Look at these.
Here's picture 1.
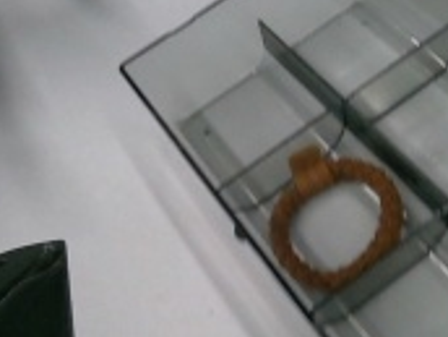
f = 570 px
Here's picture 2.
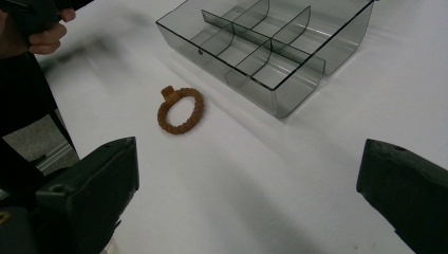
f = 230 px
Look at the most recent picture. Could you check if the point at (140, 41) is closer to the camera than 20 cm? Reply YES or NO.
NO.
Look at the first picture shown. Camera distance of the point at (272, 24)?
Roughly 25.4 cm.
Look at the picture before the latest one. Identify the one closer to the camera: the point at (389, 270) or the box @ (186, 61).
The closer one is the point at (389, 270).
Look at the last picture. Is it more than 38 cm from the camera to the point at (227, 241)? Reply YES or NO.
NO.
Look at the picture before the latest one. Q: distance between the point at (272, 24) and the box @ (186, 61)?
The distance is about 4.3 cm.
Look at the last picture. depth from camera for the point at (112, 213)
The point at (112, 213) sits about 6.4 cm away.
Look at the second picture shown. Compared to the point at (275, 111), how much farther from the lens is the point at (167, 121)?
The point at (167, 121) sits 4.9 cm further back.
